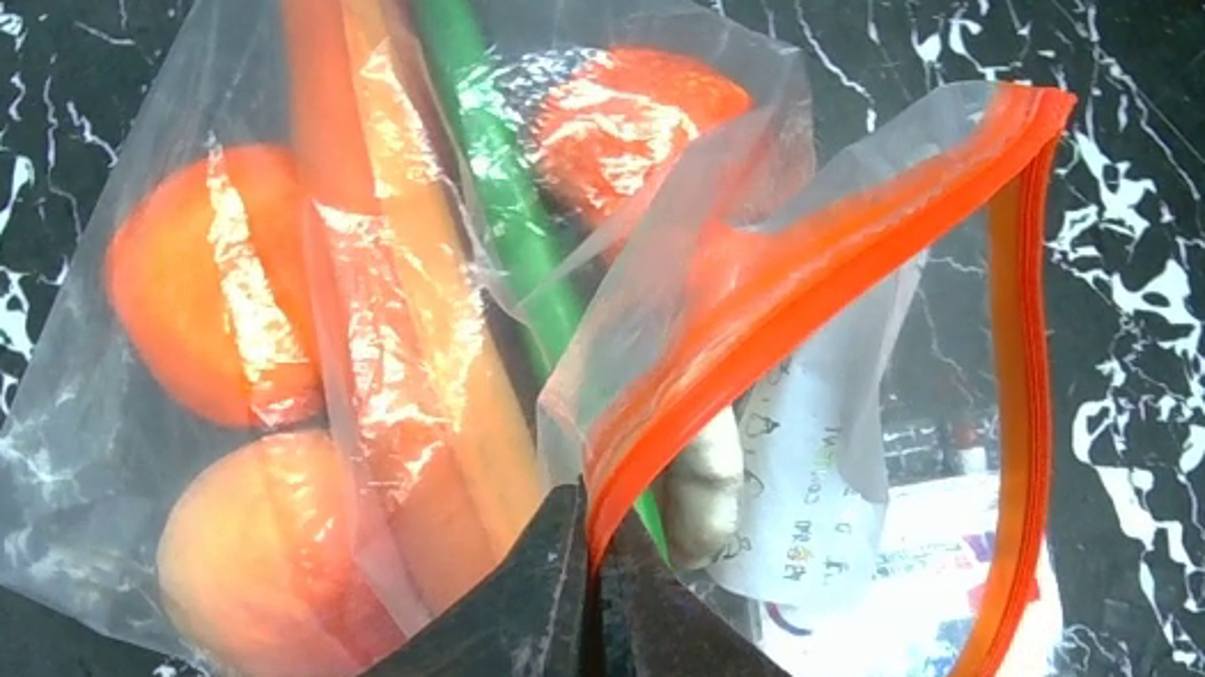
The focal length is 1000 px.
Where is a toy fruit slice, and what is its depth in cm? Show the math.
Pixel: (200, 260)
Edge pixels: (195, 164), (221, 422)
Size in the image = √((221 − 195)² + (422 − 164)²) = 259 px
Real size ≈ 6.8 cm
Depth = focal length × real size ÷ size in the image = 1000 × 6.8 ÷ 259 = 26.3 cm
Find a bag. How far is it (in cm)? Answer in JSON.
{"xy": [304, 379], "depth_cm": 25.3}
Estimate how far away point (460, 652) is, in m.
0.086
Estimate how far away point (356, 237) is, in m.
0.249
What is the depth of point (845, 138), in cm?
31.5
